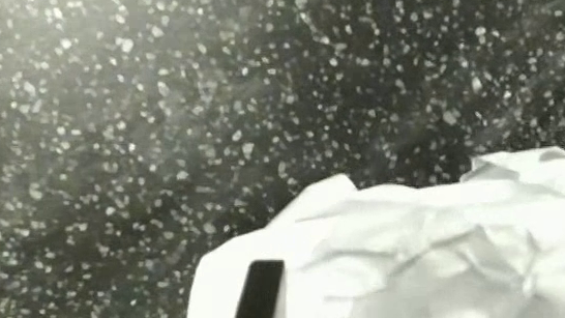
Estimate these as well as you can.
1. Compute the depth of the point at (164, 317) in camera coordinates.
9.2 in
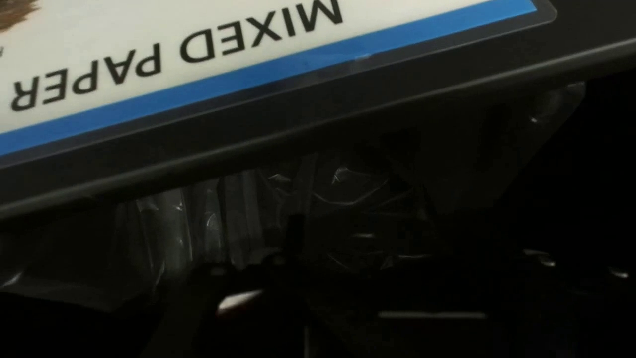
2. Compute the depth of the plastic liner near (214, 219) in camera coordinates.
20.3 in
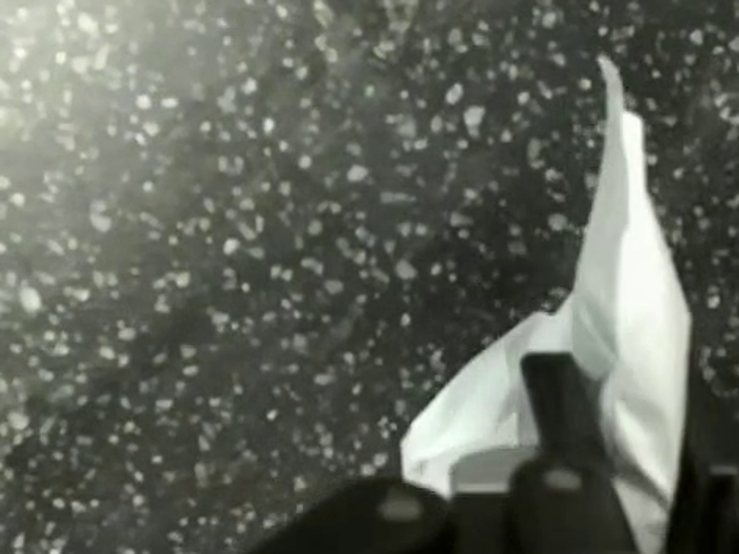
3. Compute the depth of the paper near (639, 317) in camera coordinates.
6.0 in
